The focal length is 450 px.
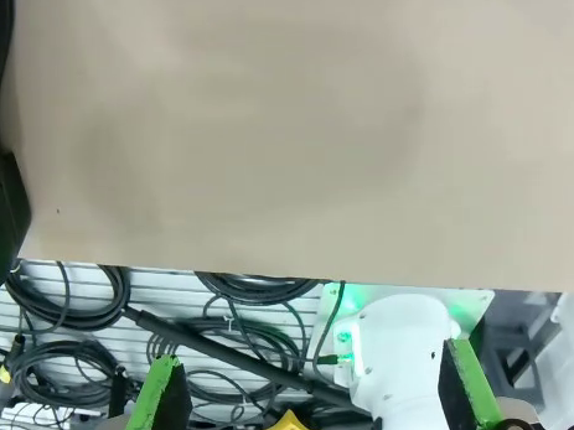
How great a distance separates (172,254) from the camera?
327mm

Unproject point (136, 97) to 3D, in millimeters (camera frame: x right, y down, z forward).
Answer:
(-89, -71, 251)

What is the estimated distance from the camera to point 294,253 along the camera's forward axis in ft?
1.081

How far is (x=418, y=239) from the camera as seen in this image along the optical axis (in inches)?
12.74

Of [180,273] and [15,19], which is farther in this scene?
[180,273]

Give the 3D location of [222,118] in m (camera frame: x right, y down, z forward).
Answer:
(-0.038, -0.058, 0.262)

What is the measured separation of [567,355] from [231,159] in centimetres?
186.0

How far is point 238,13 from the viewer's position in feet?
0.733

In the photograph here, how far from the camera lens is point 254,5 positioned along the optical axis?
22.1 cm

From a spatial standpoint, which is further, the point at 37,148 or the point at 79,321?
the point at 79,321

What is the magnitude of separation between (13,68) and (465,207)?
317mm

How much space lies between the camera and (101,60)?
0.770ft

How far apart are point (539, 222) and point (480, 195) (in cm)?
6.6

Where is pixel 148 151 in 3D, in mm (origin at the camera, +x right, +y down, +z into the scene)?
(-88, -41, 274)

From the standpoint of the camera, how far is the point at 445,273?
13.63 inches

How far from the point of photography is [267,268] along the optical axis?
338 mm

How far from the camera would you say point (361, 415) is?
2.470 feet

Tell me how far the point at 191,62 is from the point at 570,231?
0.313 m

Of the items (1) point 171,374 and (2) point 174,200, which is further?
(2) point 174,200

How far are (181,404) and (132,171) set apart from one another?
0.194 metres

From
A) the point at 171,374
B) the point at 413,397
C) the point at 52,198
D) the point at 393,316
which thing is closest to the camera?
the point at 171,374

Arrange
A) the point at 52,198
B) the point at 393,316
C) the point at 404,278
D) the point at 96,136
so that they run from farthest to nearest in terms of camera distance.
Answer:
the point at 393,316, the point at 404,278, the point at 52,198, the point at 96,136

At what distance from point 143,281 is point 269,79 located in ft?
1.258
